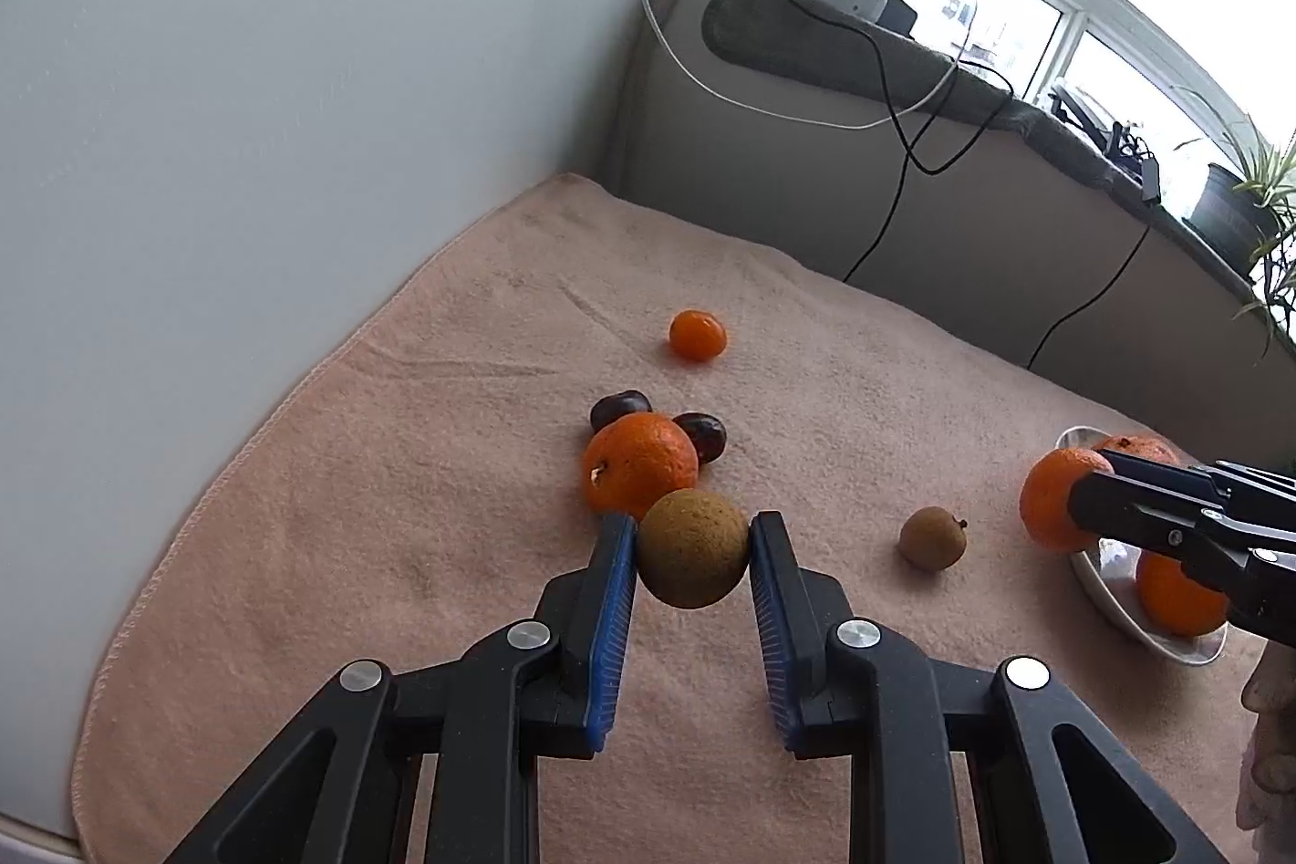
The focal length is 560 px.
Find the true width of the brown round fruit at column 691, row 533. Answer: ~23mm.
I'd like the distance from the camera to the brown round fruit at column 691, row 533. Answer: ~111mm.
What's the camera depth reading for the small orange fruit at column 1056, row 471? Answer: ~157mm.
